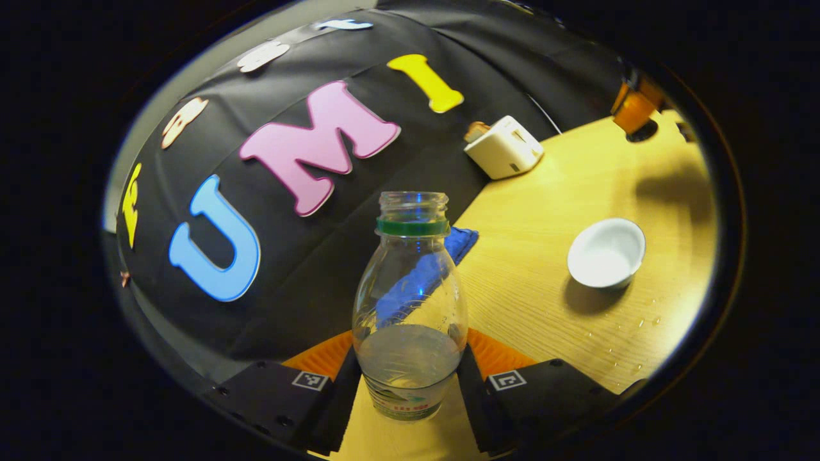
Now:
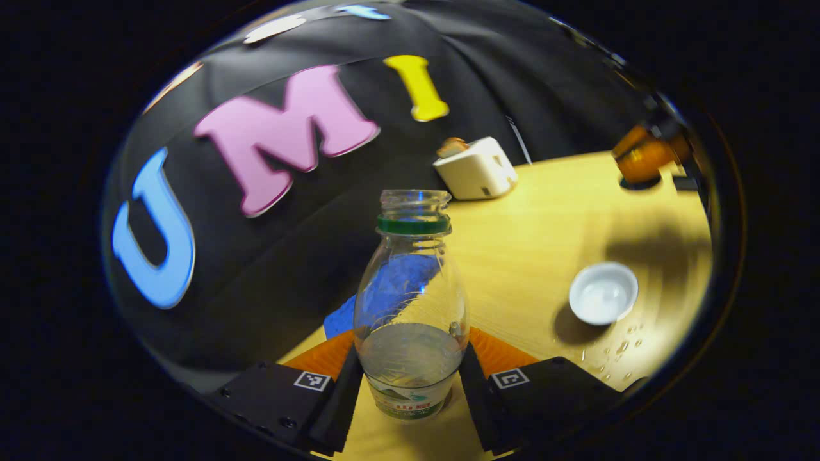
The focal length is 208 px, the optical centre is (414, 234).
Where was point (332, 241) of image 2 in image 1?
hidden
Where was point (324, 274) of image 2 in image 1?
hidden
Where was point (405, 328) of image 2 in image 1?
moved
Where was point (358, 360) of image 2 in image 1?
on the gripper
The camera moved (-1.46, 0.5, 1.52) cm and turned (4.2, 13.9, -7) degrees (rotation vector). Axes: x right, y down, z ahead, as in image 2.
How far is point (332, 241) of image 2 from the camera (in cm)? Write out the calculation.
In image 1: hidden, so can't triangulate
Depth by eye ≈ 36.6 cm
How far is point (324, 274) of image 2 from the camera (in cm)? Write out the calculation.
In image 1: hidden, so can't triangulate
Depth by eye ≈ 36.3 cm
